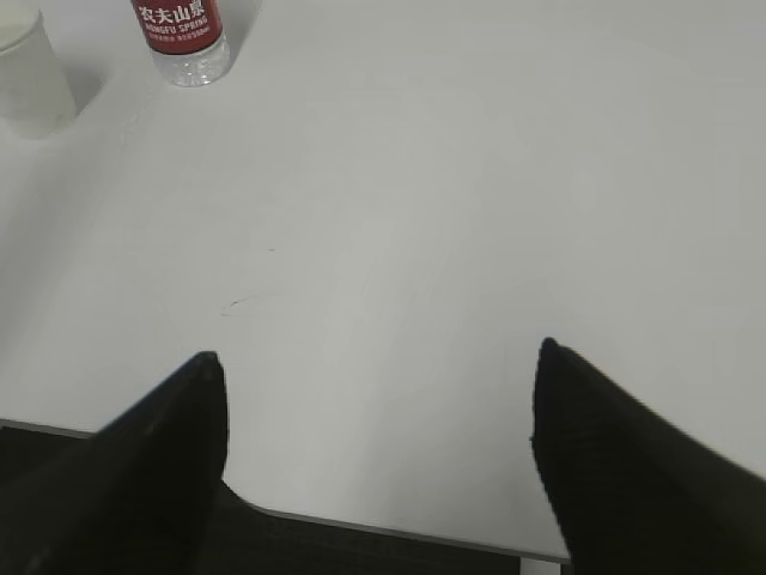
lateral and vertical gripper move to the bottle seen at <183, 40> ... 150 millimeters to the left, 42 millimeters up
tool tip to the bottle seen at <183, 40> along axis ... 412 millimeters
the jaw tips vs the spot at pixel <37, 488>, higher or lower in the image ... higher
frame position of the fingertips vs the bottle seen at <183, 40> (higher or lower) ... lower
